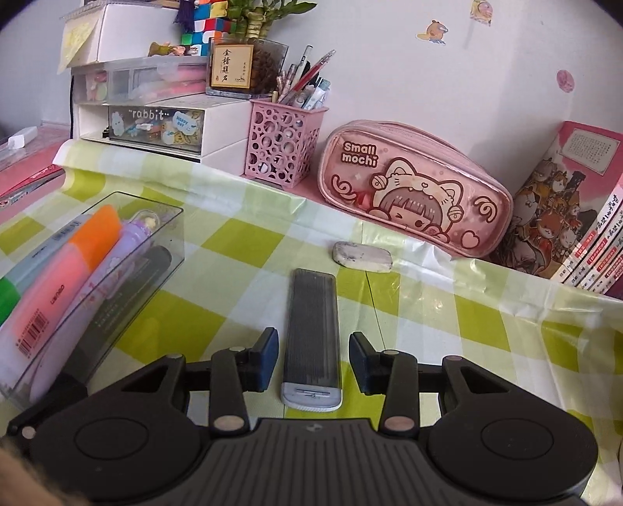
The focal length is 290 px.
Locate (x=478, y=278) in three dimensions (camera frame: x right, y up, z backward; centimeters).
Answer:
(16.0, -0.8, -24.9)

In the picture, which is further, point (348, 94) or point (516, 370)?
point (348, 94)

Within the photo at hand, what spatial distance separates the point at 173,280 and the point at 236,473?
0.554 ft

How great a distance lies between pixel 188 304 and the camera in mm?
173

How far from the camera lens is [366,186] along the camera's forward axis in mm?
289

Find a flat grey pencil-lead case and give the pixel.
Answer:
[312,331]

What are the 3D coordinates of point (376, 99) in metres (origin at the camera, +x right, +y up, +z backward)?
(0.078, 0.212, -0.308)

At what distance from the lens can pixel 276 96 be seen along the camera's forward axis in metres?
0.316

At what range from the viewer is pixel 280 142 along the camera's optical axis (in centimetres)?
30.8

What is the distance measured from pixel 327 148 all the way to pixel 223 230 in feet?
0.441

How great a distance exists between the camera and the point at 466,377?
0.245 feet

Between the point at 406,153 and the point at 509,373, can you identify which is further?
the point at 406,153

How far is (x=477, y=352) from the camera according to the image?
19.2 cm

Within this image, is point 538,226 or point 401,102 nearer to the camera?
point 538,226

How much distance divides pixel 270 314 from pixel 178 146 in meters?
0.191

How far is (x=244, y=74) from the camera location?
264 mm

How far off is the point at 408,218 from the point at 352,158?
87 millimetres

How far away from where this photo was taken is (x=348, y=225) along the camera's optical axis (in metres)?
0.269
